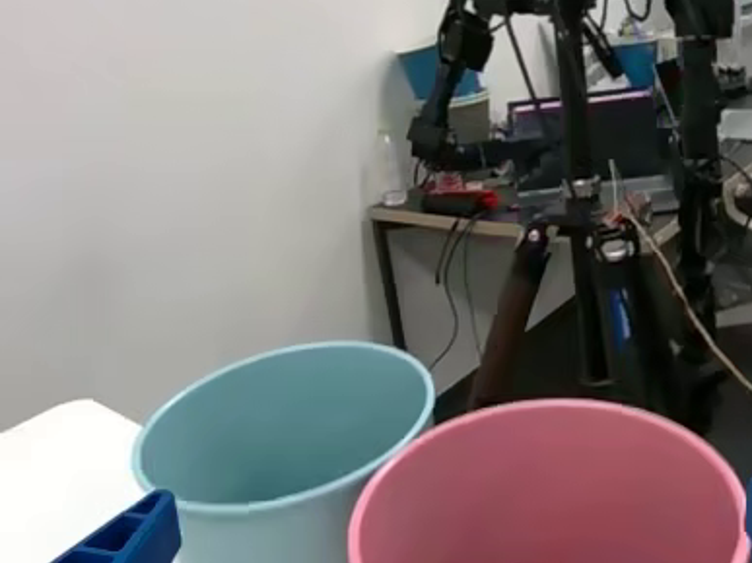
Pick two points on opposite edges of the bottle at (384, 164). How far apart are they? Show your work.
Actual span ≈ 18.9 cm
Edge pixels: (377, 134), (394, 203)
Span in pixels = sqrt((394 - 377)^2 + (203 - 134)^2) = 71 px
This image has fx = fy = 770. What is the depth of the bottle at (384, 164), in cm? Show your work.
Distance = focal length * actual span / span in pixels = 770 * 18.9 / 71 = 205.0 cm
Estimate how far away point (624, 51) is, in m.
2.55
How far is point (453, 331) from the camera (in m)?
2.39
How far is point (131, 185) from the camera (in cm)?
154.8
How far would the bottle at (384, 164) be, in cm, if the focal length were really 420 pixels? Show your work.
Distance = focal length * actual span / span in pixels = 420 * 18.9 / 71 = 111.8 cm
